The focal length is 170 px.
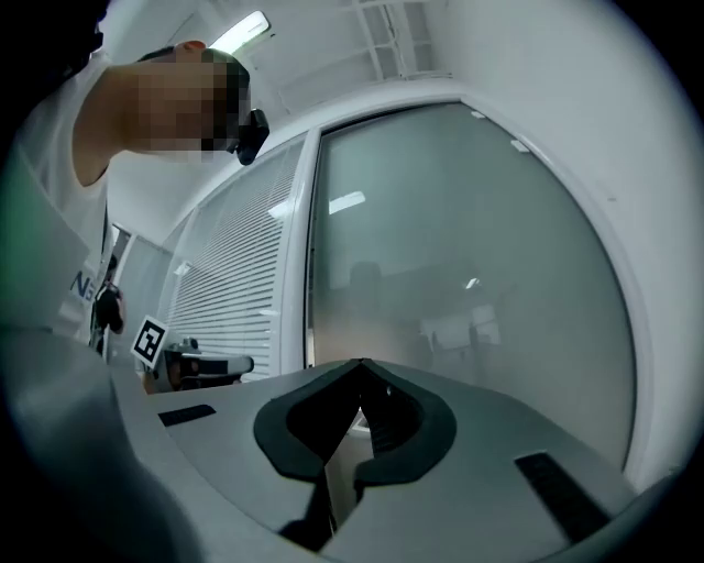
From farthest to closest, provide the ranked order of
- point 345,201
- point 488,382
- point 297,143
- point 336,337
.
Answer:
point 297,143 → point 345,201 → point 336,337 → point 488,382

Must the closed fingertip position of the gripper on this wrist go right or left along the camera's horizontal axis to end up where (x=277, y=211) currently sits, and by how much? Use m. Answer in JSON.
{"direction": "left", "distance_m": 0.283}

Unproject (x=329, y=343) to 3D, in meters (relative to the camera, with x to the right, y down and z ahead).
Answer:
(-0.065, 0.157, 0.387)

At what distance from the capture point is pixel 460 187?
416 millimetres

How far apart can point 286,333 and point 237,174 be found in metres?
1.310

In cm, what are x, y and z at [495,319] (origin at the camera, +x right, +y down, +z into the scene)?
(29.0, 8.3, 28.2)

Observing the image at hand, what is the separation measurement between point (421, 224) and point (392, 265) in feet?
0.467

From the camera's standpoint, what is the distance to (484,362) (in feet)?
0.864

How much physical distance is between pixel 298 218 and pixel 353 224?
17.3cm

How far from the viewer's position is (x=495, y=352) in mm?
261

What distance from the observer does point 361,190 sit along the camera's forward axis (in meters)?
0.546

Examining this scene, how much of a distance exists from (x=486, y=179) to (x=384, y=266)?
437mm

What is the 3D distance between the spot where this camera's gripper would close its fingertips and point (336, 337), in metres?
0.299

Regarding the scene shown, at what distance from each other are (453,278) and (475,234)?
0.136m

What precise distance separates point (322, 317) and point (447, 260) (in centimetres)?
34.0

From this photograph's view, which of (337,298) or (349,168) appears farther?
(349,168)

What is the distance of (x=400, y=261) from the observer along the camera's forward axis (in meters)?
0.404

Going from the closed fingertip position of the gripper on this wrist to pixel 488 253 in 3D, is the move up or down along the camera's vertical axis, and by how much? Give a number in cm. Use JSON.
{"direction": "up", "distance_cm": 11.5}

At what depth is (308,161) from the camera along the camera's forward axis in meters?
0.618

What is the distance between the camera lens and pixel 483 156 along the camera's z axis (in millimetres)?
423

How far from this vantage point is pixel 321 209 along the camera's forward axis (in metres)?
0.563

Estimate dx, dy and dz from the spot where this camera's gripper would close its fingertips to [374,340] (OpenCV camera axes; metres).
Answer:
(0.048, 0.083, 0.251)

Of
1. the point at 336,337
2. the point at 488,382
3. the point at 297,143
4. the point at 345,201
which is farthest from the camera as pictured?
the point at 297,143

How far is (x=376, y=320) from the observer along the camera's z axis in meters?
0.373

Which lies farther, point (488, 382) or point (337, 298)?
point (337, 298)

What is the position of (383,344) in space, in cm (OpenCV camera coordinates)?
(6.0, 14.4, 34.8)
